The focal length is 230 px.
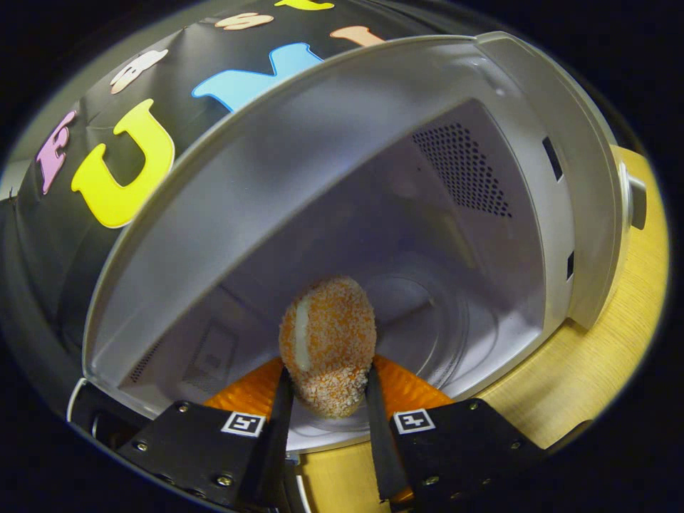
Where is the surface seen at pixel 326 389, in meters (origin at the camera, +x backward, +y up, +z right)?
(-0.103, -0.081, -0.007)

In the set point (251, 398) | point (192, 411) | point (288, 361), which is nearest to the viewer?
point (192, 411)

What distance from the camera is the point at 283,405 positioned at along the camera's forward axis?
3.26 inches

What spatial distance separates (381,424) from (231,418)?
0.198ft

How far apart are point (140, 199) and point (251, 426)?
50.0 cm

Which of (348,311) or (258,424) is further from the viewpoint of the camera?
(348,311)

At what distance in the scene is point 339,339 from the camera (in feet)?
0.361

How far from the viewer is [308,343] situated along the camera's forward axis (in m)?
0.108

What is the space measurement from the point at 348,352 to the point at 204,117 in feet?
1.738

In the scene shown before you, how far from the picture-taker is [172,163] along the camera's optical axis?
324mm

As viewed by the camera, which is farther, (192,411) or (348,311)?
(348,311)

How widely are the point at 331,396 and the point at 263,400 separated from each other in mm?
38

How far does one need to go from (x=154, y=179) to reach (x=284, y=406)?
1.622 ft

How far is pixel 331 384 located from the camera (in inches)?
4.07

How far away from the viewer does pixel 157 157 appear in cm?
30.8

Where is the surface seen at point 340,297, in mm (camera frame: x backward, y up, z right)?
(-120, -25, 0)

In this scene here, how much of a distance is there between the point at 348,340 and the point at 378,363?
0.033 m

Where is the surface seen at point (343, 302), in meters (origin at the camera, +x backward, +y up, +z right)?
(-0.119, -0.028, 0.001)

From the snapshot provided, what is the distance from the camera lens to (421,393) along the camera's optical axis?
3.47 inches

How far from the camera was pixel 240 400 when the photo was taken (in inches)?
3.18

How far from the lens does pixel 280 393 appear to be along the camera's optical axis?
0.301ft

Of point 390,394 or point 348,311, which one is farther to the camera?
point 348,311

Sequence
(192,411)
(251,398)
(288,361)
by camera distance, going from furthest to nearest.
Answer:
(288,361) > (251,398) > (192,411)
